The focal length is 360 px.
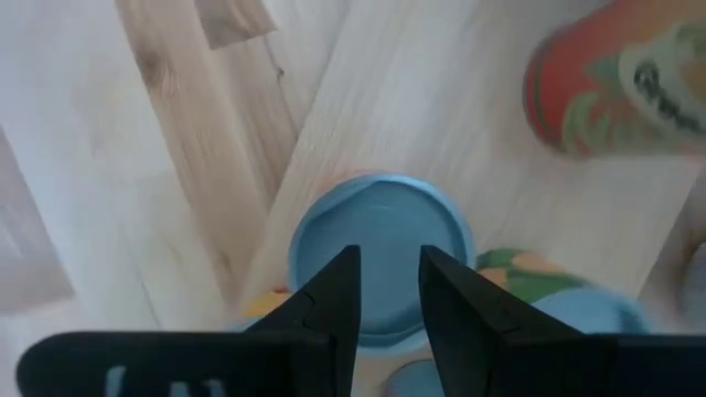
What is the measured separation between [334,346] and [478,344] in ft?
0.085

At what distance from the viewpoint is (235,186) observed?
21.9 centimetres

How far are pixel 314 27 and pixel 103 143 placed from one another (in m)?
0.145

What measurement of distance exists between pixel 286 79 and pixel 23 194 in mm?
174

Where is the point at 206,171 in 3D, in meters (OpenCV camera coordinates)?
(-0.092, -0.018, 0.217)

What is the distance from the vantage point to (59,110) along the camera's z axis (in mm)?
210

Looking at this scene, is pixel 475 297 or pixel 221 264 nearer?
pixel 475 297

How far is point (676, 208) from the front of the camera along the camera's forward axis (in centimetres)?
18.3

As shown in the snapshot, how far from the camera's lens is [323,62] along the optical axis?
0.213 metres

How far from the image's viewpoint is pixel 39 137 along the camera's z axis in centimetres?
21.1

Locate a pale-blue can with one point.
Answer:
(381,265)

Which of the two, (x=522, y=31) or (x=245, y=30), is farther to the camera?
(x=245, y=30)

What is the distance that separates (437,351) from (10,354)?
28.4cm

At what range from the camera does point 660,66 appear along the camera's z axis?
0.099 m

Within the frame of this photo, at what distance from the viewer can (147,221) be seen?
0.219m

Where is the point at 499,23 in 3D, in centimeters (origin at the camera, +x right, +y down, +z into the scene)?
(6.8, -8.6, 17.1)

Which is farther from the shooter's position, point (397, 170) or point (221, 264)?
point (221, 264)

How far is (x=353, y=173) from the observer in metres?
0.176
